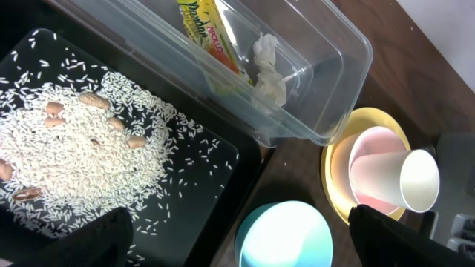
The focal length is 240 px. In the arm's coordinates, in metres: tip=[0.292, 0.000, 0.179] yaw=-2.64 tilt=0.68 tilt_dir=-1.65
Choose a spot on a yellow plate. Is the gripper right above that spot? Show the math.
Yellow plate: pixel (367, 117)
Going straight down, the gripper lands at: (168, 179)
Gap right in the image ≈ 0.288 m
Gap up in the image ≈ 0.086 m
Image right, in the arm's axes = (cos(yaw), sin(yaw)) = (cos(-2.64), sin(-2.64)) = (-0.877, -0.481)
Image up, in the arm's axes = (-sin(yaw), cos(yaw)) = (0.481, -0.877)
Move = gap right × image right + gap up × image up = 0.288 × (-0.877, -0.481) + 0.086 × (0.481, -0.877) = (-0.211, -0.214) m
New position = tip + move = (0.292, 0.000) + (-0.211, -0.214) = (0.081, -0.214) m
Distance to move = √((-0.211)² + (-0.214)²) = 0.301 m
Lined up (within 0.02 m)? 0.301 ≥ 0.02, so no
